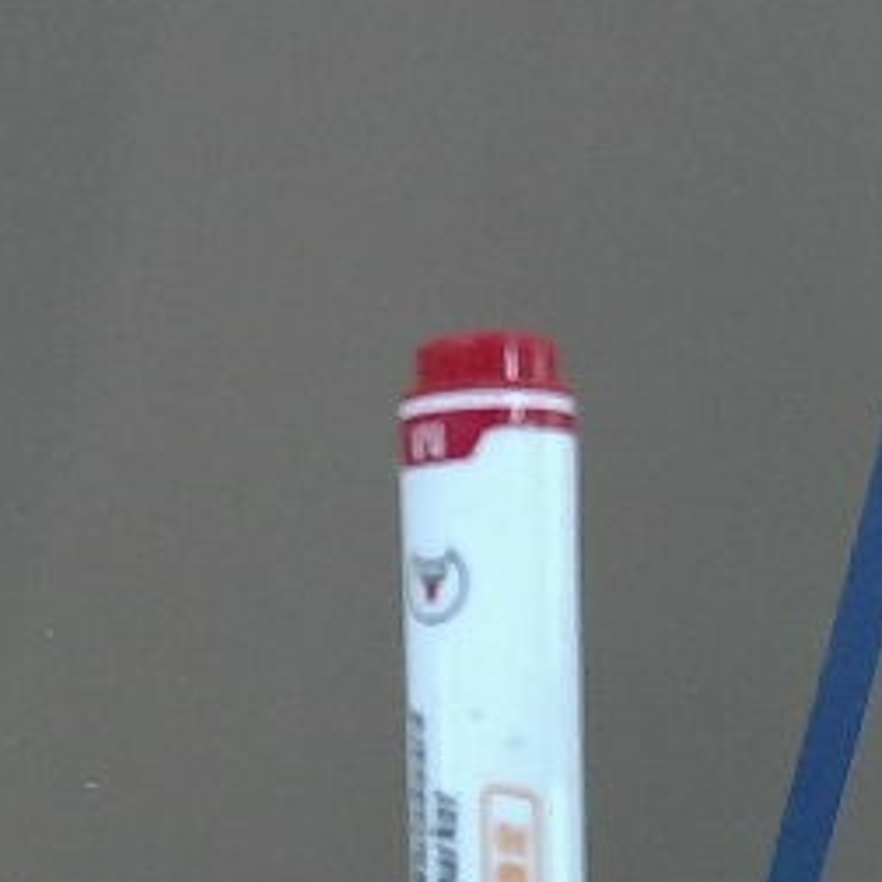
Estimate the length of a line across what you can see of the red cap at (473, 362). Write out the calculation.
Physical span: about 1.1 cm
Opposite edges: (417, 364), (557, 361)
Span in pixels = sqrt((557 - 417)^2 + (364 - 361)^2) = 140 px
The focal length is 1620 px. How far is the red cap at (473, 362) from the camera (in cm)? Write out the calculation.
Depth = focal length * physical span / span in pixels = 1620 * 1.1 / 140 = 12.7 cm
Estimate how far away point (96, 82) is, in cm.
31.6
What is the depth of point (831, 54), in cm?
31.0
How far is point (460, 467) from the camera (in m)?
0.123
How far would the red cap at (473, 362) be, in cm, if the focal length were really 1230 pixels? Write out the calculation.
Depth = focal length * physical span / span in pixels = 1230 * 1.1 / 140 = 9.7 cm
